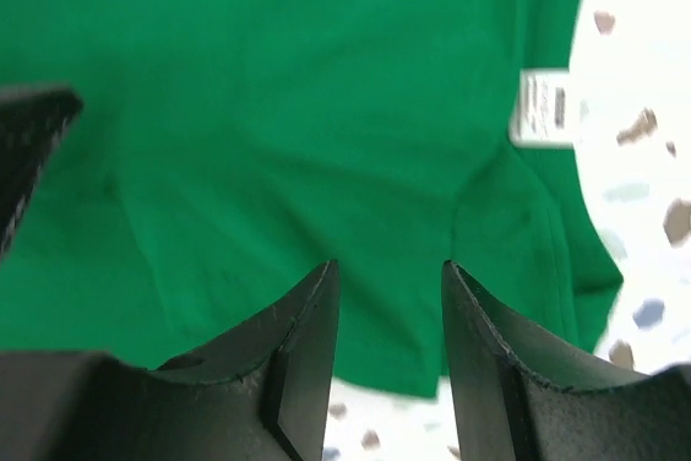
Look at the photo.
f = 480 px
In image coordinates, is the small white label located right or left of the green t-shirt at pixel [298, 80]? Format: JSON -> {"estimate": "right"}
Does the small white label have a width above 4 centimetres? Format: JSON -> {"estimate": false}
